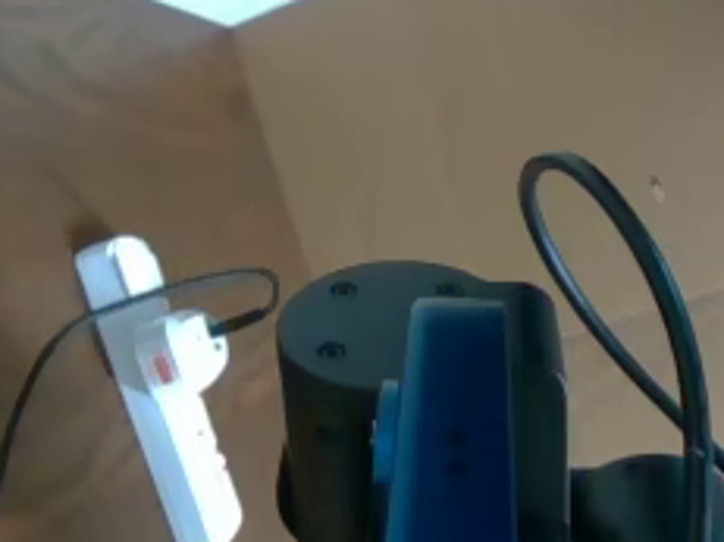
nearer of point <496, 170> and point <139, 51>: Point <139, 51>.
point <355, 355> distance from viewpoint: 234 millimetres.
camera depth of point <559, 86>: 999 millimetres.
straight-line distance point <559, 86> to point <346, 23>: 231 millimetres.
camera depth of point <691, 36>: 958 millimetres.
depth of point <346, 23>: 1058 millimetres.
